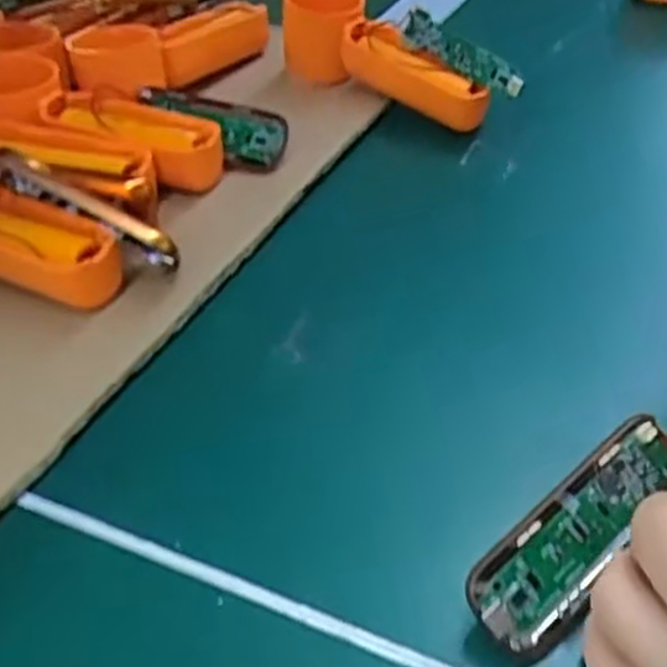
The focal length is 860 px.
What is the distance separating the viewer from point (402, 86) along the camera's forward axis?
0.449 m

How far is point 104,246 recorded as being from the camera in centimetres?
34.3

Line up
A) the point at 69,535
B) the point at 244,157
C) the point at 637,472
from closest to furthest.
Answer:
the point at 637,472 → the point at 69,535 → the point at 244,157

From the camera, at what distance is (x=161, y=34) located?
465mm

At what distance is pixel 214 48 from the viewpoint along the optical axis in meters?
0.485

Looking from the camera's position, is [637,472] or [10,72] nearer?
[637,472]

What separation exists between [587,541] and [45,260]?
0.220 m

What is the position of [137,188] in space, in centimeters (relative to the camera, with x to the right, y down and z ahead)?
(-8.2, -6.2, 37.8)

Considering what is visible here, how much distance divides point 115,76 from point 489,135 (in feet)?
0.635

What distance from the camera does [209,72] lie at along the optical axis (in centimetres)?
49.0

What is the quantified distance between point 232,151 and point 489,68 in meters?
0.137

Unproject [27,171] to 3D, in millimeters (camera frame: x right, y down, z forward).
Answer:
(-119, -64, 355)

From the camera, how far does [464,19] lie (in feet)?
1.904

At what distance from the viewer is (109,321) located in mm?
356

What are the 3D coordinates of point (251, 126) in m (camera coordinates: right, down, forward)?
(-0.039, -0.101, 0.423)

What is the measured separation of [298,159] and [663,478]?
238mm

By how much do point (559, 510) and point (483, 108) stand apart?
253mm

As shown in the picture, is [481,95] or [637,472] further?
[481,95]

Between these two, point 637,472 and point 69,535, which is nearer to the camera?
point 637,472

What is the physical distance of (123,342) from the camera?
352 mm

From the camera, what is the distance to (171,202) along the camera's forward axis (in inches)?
16.03

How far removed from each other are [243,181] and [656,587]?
281mm

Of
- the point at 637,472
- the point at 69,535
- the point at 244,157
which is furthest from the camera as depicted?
the point at 244,157
